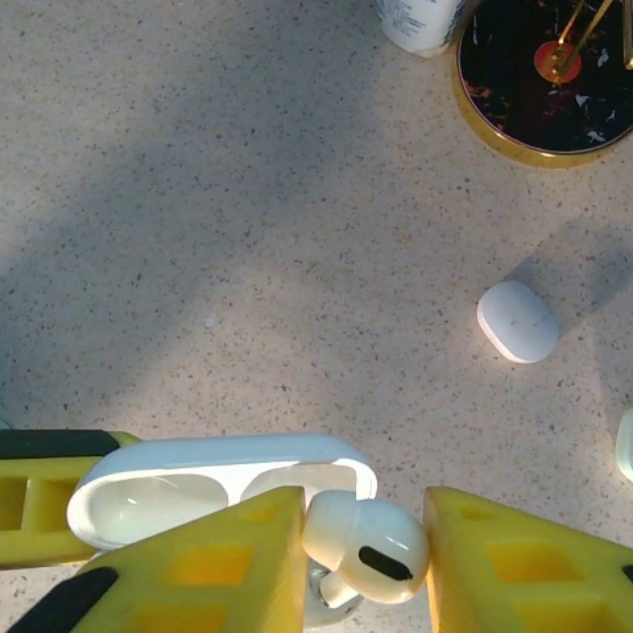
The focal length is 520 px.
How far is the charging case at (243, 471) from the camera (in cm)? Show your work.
Physical span: about 5.5 cm
Endpoints: (67, 507), (354, 450)
Span in pixels = sqrt((354 - 67)^2 + (507 - 450)^2) = 293 px
Distance from the camera = focal length * physical span / span in pixels = 520 * 5.5 / 293 = 9.8 cm
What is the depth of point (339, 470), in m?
0.106
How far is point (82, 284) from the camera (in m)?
0.380
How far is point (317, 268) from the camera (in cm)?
38.1
